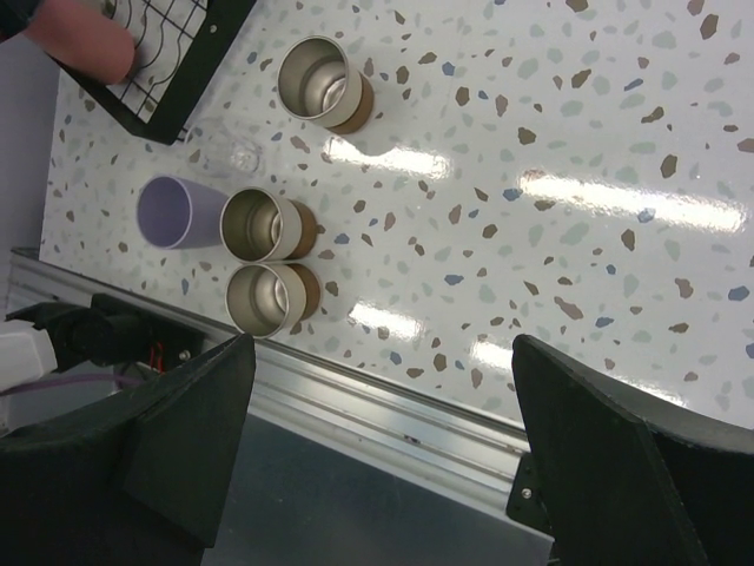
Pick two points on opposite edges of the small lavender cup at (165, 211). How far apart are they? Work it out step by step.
True span ≈ 8.8 cm
Opposite edges: (136, 207), (219, 219)
Apparent span = √((219 - 136)² + (219 - 207)²) = 84 px
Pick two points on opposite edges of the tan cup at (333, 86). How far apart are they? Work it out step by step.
True span ≈ 9.8 cm
Opposite edges: (281, 65), (372, 102)
Apparent span = √((372 - 281)² + (102 - 65)²) = 98 px
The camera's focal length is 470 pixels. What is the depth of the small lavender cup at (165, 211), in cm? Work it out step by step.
Distance = focal length · true span / apparent span = 470 · 8.8 / 84 = 49.2 cm
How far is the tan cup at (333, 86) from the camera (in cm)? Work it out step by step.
Distance = focal length · true span / apparent span = 470 · 9.8 / 98 = 47.0 cm
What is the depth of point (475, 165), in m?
0.468
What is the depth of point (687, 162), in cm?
40.2
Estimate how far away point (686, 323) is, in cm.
40.9
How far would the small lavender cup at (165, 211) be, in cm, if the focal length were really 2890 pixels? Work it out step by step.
Distance = focal length · true span / apparent span = 2890 · 8.8 / 84 = 302.8 cm
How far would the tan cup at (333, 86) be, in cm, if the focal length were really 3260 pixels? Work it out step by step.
Distance = focal length · true span / apparent span = 3260 · 9.8 / 98 = 326.0 cm
